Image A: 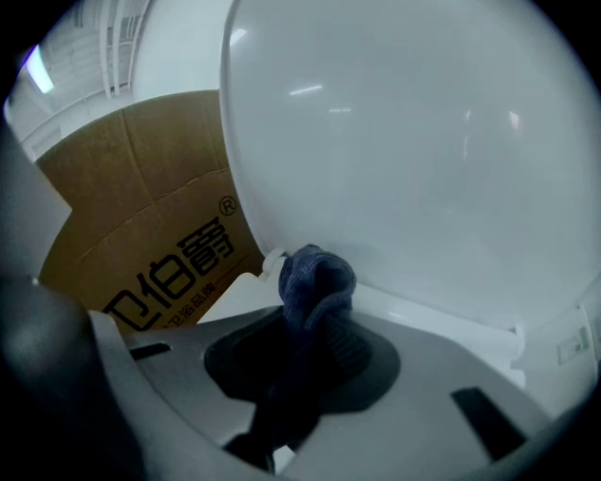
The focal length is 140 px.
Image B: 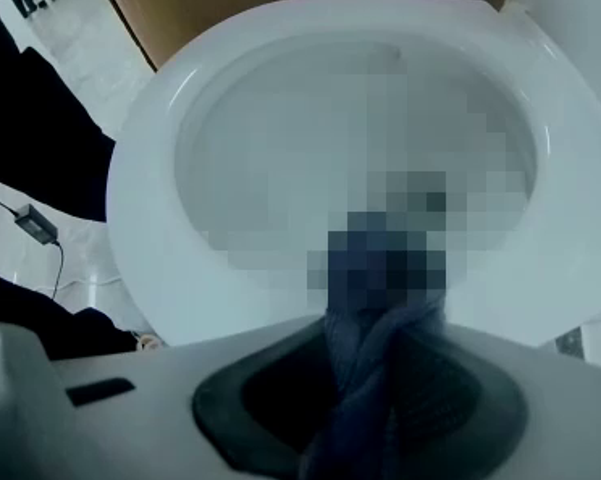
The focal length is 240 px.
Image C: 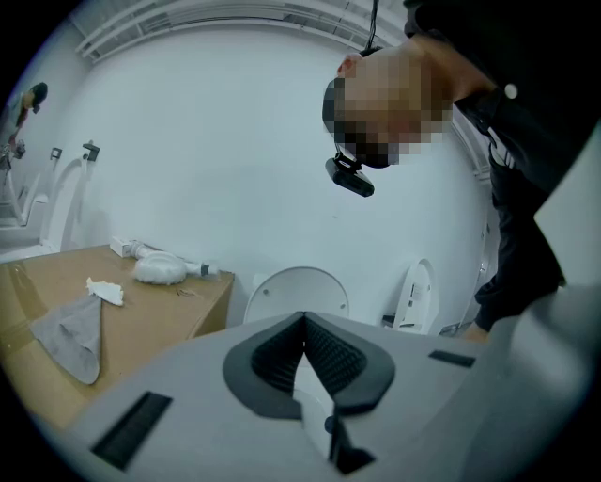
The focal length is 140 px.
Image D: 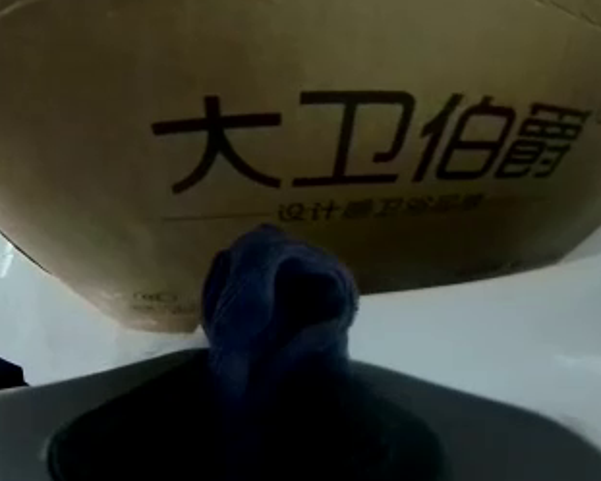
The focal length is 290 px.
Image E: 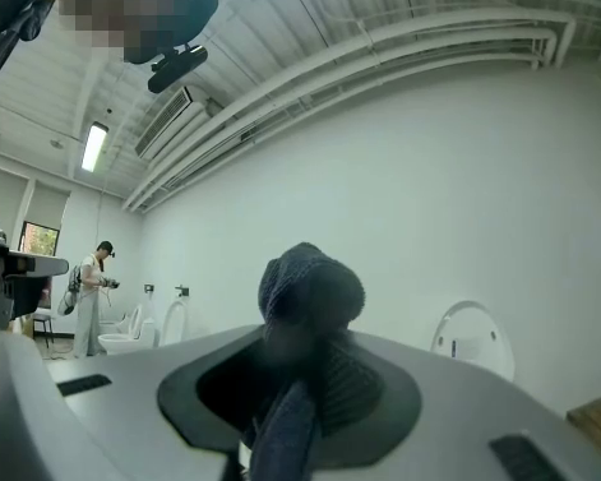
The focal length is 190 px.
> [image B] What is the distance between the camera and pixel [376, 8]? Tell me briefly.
Around 18.6 cm.
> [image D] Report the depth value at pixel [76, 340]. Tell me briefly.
That's 49.6 cm.
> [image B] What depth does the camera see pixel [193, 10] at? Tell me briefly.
About 28.6 cm from the camera.
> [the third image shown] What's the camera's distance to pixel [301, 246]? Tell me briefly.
It's 64.2 cm away.
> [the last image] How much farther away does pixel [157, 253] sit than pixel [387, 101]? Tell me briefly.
Pixel [157, 253] sits 129.5 cm further back.
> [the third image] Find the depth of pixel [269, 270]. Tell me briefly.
62.3 cm, roughly.
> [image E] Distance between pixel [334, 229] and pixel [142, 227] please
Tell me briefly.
roughly 381.3 cm
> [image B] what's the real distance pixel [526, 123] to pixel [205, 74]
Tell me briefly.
I get 31.5 cm.
